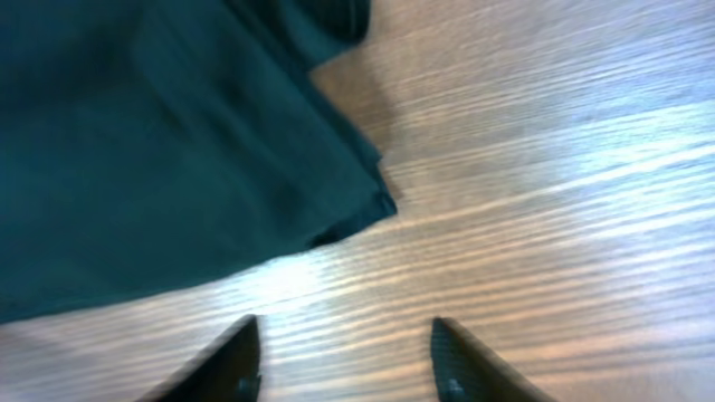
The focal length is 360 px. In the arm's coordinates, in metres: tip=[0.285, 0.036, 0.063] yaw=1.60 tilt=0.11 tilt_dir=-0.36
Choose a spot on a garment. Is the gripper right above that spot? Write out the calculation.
Garment: pixel (190, 169)
Spot straight below the gripper: (362, 193)
Gap right in the image ~ -0.076 m
Gap up in the image ~ 0.008 m
Image right, in the arm's axes = (cos(yaw), sin(yaw)) = (cos(1.60), sin(1.60)) = (-0.029, 1.000)
Image up, in the arm's axes = (-sin(yaw), cos(yaw)) = (-1.000, -0.029)
Move = gap right * image right + gap up * image up = -0.076 * (-0.029, 1.000) + 0.008 * (-1.000, -0.029) = (-0.006, -0.076) m
New position = tip + move = (0.285, 0.036) + (-0.006, -0.076) = (0.279, -0.040) m
Length of the move = sqrt((-0.006)**2 + (-0.076)**2) = 0.076 m
Lined up (within 0.02 m)? 0.076 >= 0.02, so no
